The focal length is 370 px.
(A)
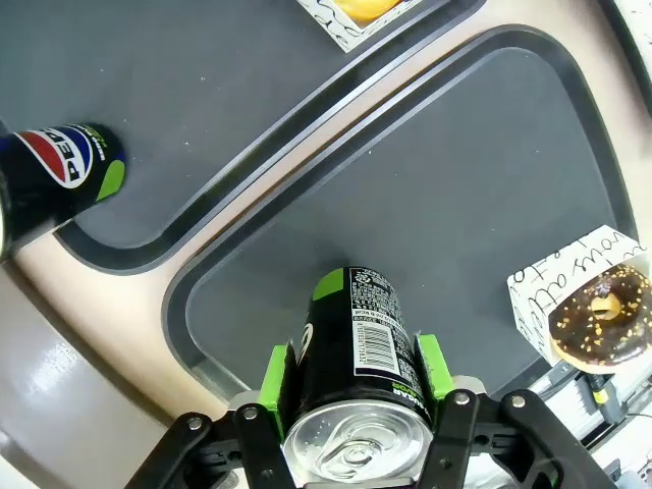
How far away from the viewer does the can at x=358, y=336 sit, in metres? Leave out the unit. 0.13
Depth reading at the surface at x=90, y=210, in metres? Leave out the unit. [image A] 0.20
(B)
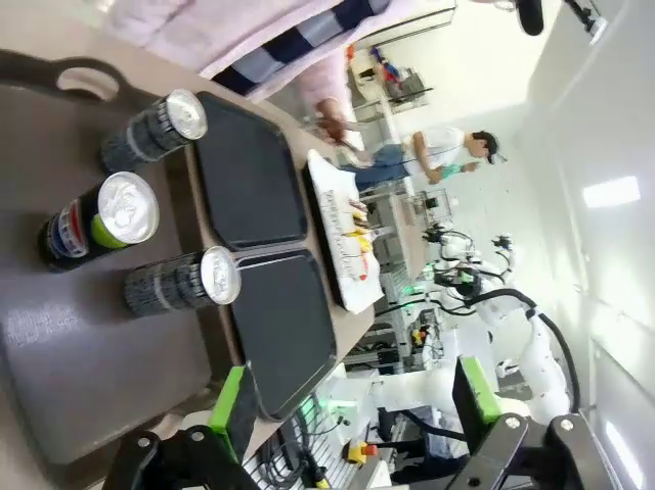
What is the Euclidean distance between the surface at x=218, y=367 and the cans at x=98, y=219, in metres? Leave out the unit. 0.29
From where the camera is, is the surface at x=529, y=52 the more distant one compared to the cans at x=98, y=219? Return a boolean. true
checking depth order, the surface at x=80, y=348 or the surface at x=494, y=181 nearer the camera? surface at x=80, y=348
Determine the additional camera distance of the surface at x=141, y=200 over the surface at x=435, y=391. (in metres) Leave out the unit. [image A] 0.09
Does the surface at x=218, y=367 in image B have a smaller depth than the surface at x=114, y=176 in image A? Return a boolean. false
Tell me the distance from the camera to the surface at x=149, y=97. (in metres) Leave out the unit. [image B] 0.39
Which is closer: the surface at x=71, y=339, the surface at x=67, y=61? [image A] surface at x=67, y=61
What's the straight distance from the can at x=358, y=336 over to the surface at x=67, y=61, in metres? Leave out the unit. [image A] 0.23
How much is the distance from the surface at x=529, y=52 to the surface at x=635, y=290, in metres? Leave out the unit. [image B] 2.56
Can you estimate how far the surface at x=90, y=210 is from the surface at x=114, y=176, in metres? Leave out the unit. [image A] 0.04
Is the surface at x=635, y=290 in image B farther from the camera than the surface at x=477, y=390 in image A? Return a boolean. true
